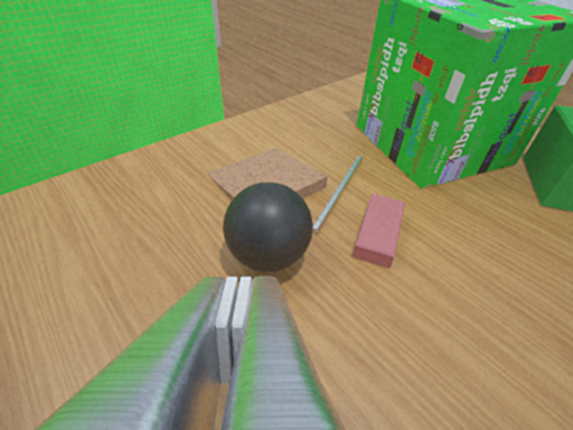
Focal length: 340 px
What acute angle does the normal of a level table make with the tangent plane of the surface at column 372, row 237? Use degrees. roughly 90°
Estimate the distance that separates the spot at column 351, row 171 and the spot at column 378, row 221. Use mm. roughly 50 mm
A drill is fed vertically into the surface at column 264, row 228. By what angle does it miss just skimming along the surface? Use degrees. roughly 42°
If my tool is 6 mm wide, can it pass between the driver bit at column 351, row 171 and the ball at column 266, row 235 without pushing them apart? yes
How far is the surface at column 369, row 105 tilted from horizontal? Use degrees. roughly 90°
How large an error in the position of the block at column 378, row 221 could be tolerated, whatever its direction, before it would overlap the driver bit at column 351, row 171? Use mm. roughly 17 mm
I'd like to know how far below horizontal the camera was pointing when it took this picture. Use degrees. roughly 44°
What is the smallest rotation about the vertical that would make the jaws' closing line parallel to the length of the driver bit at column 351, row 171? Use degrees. roughly 63°
